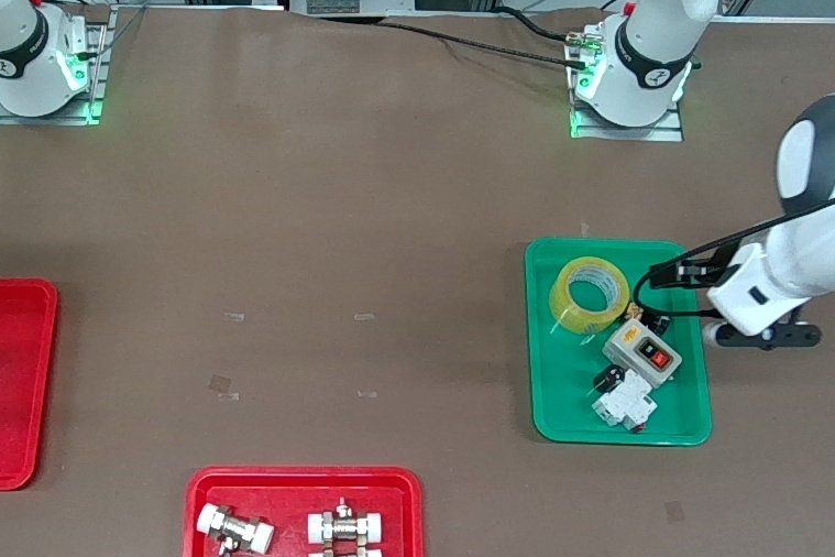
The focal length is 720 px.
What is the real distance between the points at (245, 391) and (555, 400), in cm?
47.5
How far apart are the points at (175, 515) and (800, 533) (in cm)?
90.4
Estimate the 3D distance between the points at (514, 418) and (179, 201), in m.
0.655
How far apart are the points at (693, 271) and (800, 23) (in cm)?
85.6
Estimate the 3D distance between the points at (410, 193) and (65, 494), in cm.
73.5
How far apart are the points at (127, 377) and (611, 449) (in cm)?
74.7
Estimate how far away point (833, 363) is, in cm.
112.3
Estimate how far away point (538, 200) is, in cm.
121.4
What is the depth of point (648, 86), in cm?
117.5
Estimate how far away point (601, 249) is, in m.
1.157
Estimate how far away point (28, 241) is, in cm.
119.4
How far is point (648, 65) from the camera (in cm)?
113.3
